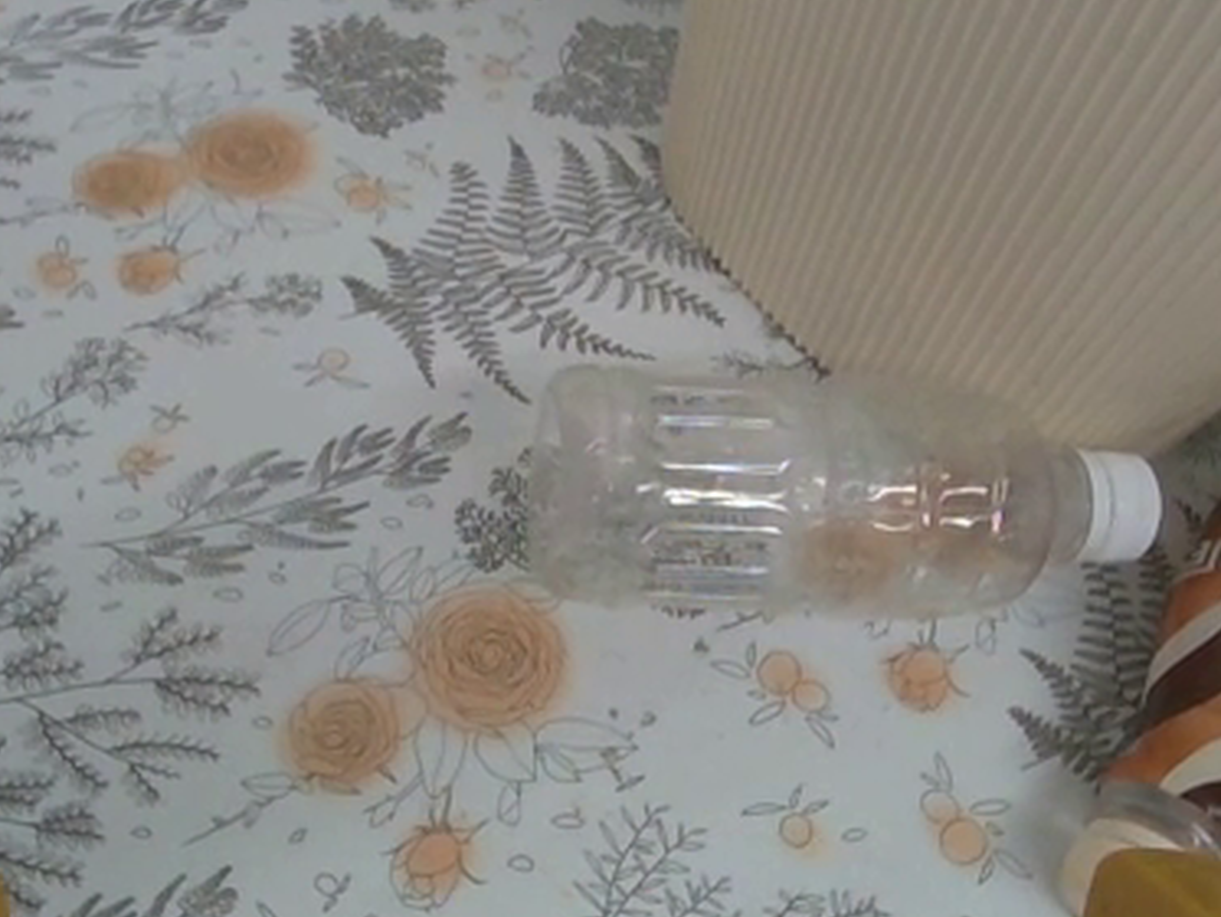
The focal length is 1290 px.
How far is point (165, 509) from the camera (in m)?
0.349
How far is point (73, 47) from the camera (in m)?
0.446
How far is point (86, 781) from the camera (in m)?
0.306
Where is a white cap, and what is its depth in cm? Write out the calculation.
Position in the image: (1117, 476)
Edge pixels: (1119, 453), (1119, 561)
Span in pixels = 561 - 453 = 108 px
Actual span ≈ 2.9 cm
Depth = focal length · actual span / span in pixels = 1290 · 2.9 / 108 = 34.6 cm
